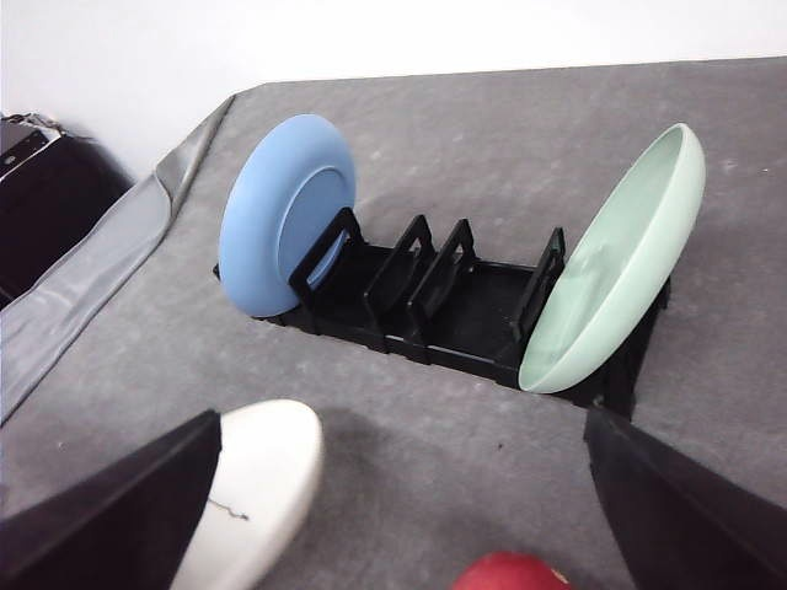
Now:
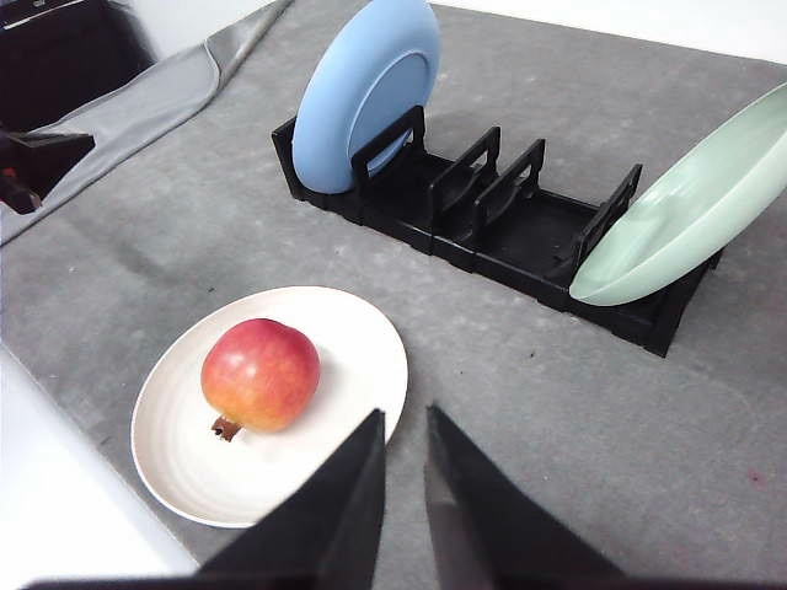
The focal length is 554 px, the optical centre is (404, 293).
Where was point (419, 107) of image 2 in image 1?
[347, 209]
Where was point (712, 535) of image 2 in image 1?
out of view
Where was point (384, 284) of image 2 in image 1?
[348, 396]
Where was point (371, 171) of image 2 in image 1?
[314, 283]
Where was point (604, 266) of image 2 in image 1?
[554, 332]
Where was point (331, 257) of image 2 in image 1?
[295, 377]
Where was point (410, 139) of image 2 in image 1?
[348, 238]
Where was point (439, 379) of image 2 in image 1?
[414, 494]
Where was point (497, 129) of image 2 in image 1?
[420, 217]
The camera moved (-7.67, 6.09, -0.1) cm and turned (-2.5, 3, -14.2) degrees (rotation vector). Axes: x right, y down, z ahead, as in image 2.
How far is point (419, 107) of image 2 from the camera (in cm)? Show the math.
Same point in image 1: (347, 209)
Lens distortion: small
Without the rotation = (347, 209) rotated by (2.5, -3, 14.2) degrees = (343, 169)
Parallax in x = 343 - 419 = -76 px
Pixels from centre = 343 - 404 = -61 px
Depth = (focal length × move right - pixels from centre × move ahead) / parallax = (554 × (-7.67) - (-61) × (-0.1)) / (-76) = (-4249.18 - 6.1) / (-76) = -4255.28 / (-76) = 56.0 cm
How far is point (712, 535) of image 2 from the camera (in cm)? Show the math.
Same point in image 1: out of view, so can't triangulate
Depth by eye ≈ 32.7 cm
